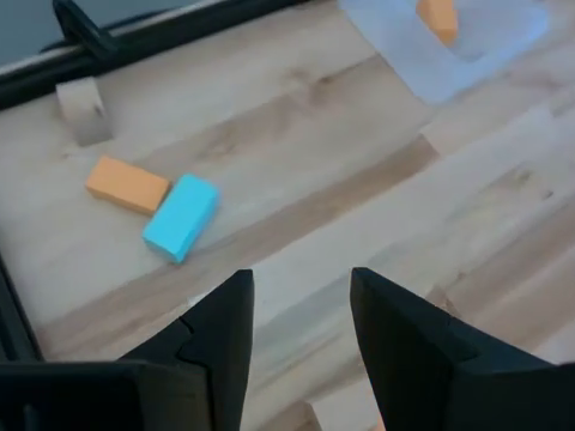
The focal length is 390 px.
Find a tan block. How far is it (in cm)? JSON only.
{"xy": [83, 110], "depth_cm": 31.7}
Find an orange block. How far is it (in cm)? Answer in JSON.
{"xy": [127, 186], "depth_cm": 30.8}
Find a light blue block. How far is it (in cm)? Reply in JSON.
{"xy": [179, 218], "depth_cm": 28.9}
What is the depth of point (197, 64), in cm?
37.7
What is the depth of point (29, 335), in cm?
26.6
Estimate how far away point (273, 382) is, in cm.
28.6
